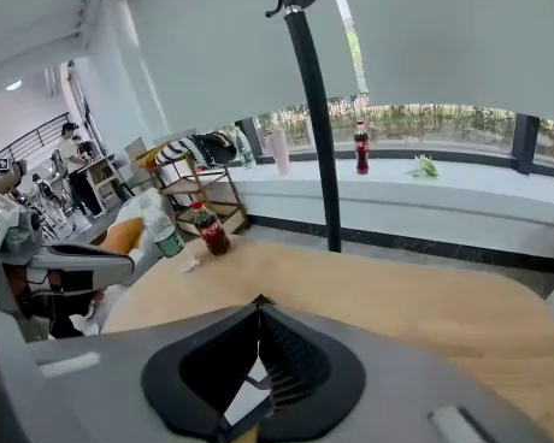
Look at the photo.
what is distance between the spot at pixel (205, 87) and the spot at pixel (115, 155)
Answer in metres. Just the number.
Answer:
2.6
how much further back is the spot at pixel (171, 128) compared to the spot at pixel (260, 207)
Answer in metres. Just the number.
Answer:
0.3
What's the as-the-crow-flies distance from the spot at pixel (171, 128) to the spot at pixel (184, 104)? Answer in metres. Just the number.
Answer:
0.4
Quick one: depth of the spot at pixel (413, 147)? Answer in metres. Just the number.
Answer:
0.8
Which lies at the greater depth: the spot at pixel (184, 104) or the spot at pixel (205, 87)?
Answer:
spot at pixel (184, 104)
